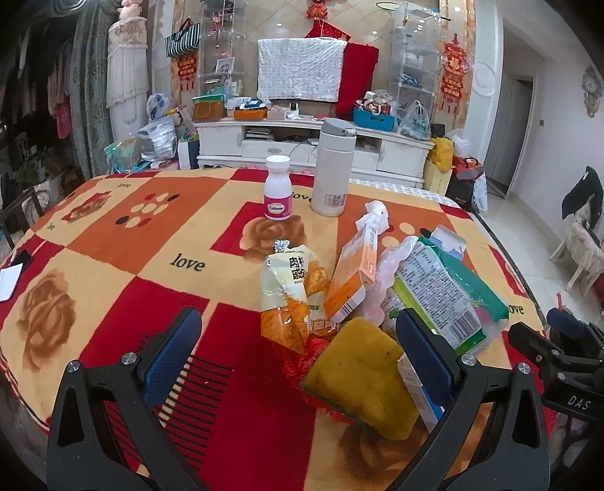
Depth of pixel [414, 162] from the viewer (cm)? 159.9 cm
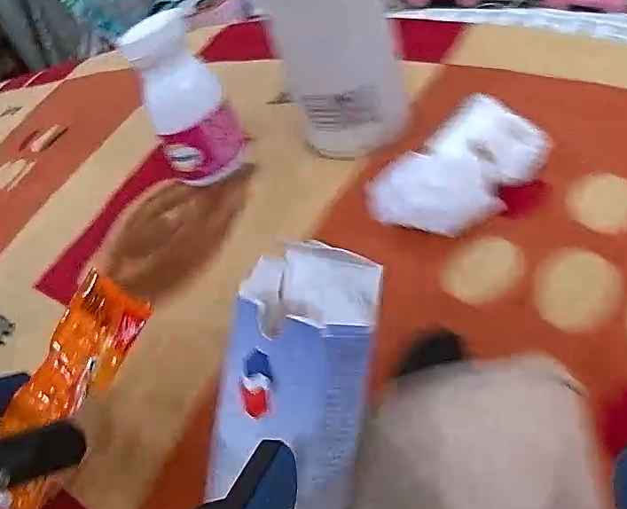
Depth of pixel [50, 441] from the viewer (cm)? 17.7 cm
